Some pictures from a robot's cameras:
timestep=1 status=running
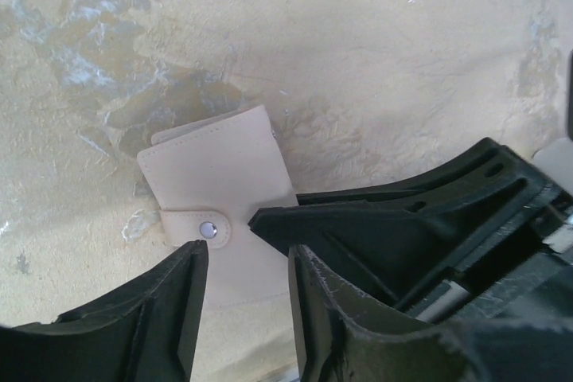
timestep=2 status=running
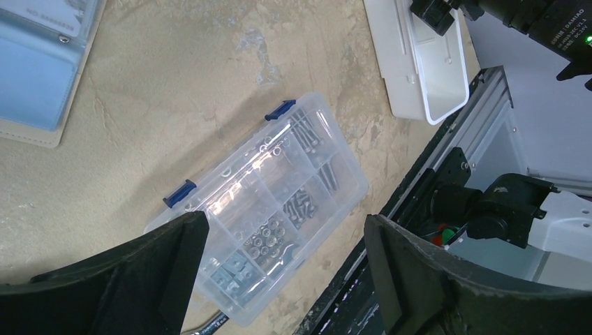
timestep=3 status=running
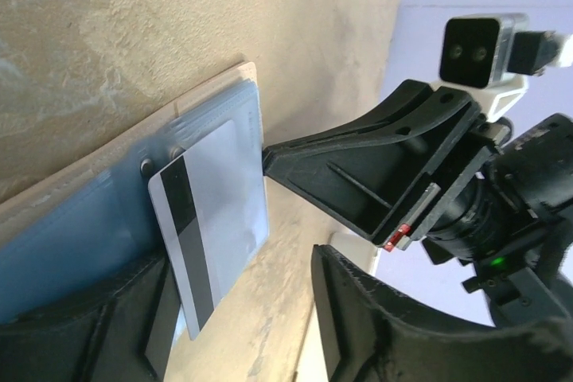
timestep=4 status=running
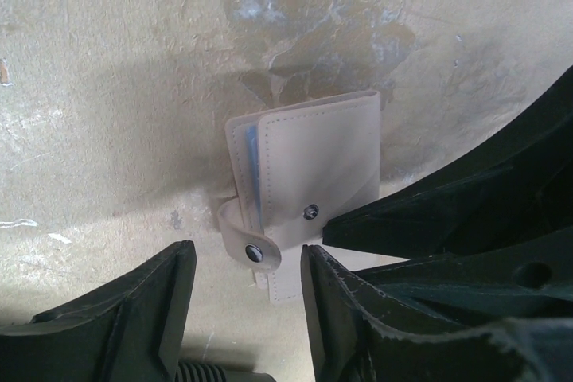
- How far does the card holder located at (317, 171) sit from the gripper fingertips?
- Approx. 49 millimeters.
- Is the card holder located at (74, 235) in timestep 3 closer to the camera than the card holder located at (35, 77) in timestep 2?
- Yes.
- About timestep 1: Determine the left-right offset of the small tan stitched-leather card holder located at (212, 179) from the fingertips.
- 20 millimeters left.
